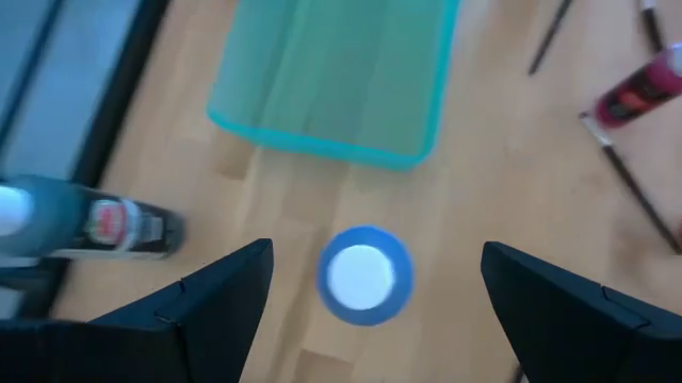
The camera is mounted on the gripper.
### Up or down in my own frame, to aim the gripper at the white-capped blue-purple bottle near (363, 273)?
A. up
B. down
B

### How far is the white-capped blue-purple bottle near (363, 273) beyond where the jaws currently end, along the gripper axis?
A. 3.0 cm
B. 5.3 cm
A

